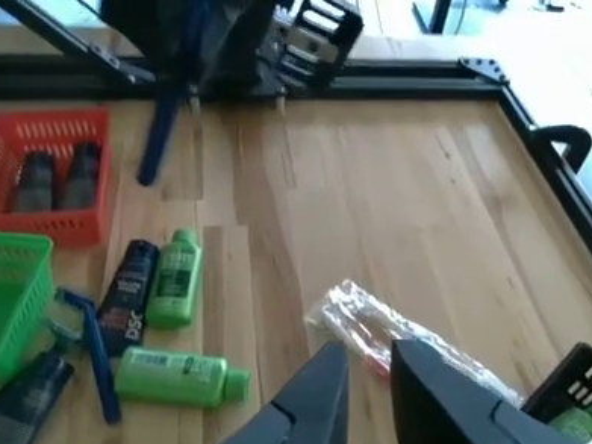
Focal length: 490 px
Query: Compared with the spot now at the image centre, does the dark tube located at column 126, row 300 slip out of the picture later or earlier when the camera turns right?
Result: earlier
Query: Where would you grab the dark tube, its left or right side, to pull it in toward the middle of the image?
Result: right
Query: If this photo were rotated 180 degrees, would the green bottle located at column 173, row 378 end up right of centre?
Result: yes
